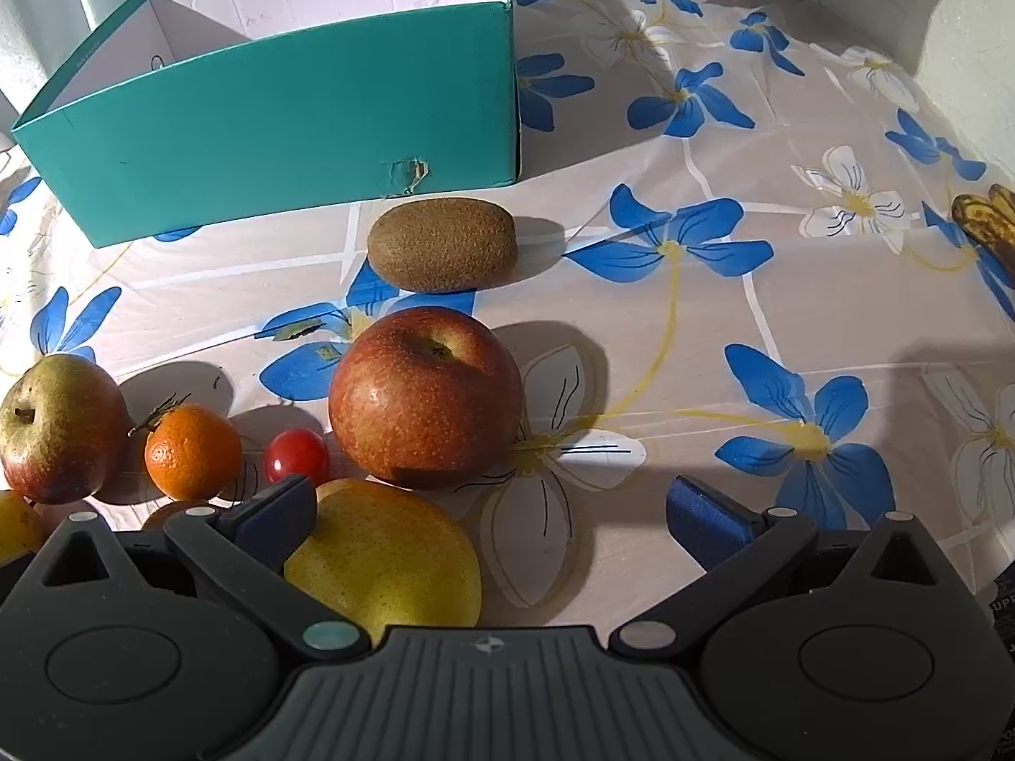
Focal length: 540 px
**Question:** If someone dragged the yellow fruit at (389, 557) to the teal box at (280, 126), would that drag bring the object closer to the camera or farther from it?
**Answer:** Farther

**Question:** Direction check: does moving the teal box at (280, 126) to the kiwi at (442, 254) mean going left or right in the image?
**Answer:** Right

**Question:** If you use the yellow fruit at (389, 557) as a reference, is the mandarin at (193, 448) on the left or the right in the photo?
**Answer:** Left

